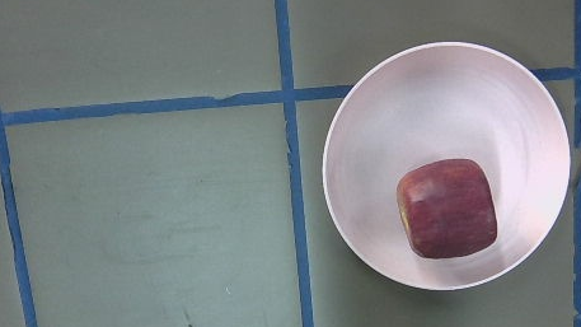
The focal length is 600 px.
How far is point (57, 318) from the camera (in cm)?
51.2
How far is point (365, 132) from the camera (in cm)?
48.2
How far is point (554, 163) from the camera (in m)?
0.476
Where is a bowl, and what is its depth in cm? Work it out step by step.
Position in the image: (441, 101)
Opposite edges: (446, 42), (446, 289)
Apparent size = 289 − 42 = 247 px
Real size ≈ 19.5 cm
Distance = focal length × real size ÷ apparent size = 600 × 19.5 ÷ 247 = 47.4 cm
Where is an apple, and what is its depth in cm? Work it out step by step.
Position in the image: (444, 196)
Opposite edges: (435, 161), (459, 256)
Apparent size = √((459 − 435)² + (256 − 161)²) = 98 px
Real size ≈ 7.2 cm
Distance = focal length × real size ÷ apparent size = 600 × 7.2 ÷ 98 = 44.1 cm
